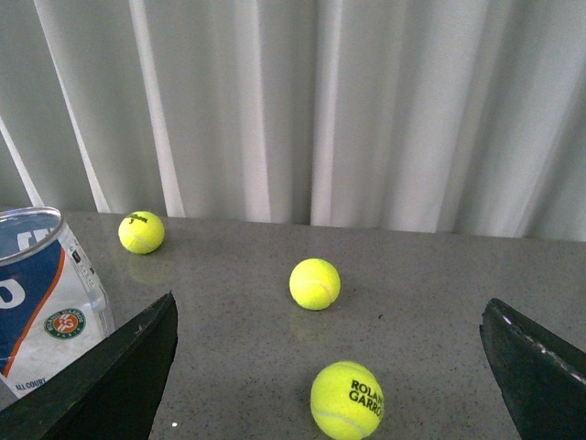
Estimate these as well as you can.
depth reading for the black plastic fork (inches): No black plastic fork visible
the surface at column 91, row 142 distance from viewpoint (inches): 25.0
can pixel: column 40, row 302
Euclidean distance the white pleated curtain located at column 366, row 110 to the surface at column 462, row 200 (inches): 10.6
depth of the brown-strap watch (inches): Not in this picture
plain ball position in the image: column 314, row 283
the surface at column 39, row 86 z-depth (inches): 24.4
